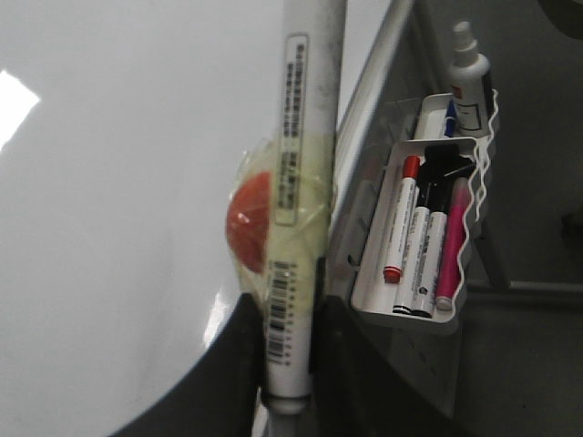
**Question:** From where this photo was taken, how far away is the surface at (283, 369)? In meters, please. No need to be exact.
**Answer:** About 0.09m

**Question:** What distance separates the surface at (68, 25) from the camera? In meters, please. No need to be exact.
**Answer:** About 0.26m

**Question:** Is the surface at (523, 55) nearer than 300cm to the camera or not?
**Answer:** Yep

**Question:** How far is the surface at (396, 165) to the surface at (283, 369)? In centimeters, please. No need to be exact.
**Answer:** About 41cm

